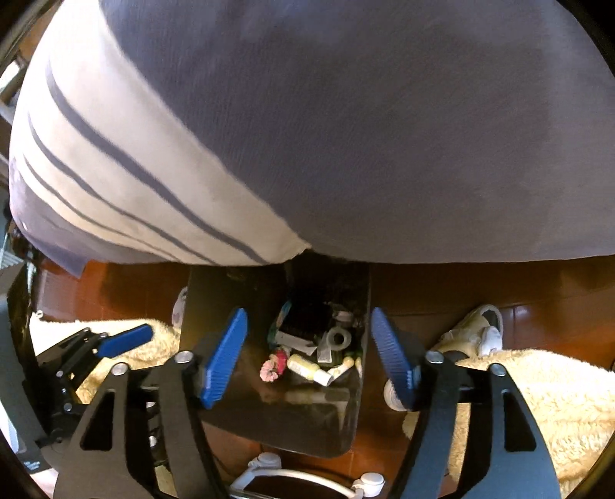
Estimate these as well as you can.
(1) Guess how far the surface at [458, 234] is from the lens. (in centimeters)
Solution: 11.8 centimeters.
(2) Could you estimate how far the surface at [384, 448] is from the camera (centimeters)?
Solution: 30.5 centimeters.
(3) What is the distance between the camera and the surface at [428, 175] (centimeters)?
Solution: 7.6 centimeters.
